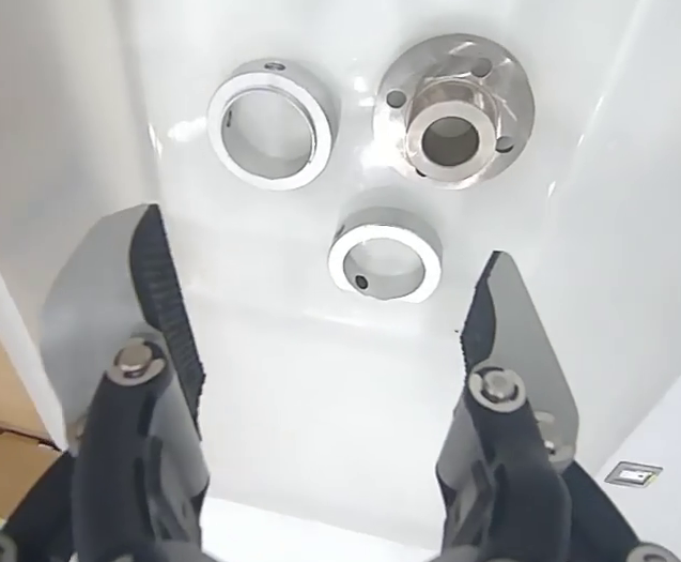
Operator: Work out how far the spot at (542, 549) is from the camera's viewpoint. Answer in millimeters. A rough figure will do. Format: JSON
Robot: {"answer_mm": 70}
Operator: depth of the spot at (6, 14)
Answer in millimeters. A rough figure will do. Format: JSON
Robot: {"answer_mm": 147}
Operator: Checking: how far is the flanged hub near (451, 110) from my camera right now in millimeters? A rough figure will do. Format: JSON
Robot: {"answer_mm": 162}
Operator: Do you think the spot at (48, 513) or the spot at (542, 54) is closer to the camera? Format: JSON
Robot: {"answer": "spot at (48, 513)"}
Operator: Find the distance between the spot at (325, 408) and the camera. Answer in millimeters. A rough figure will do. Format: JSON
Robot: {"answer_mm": 330}
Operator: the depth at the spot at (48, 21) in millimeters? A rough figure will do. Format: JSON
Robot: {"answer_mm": 183}
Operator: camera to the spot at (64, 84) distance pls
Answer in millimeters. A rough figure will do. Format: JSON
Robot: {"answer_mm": 201}
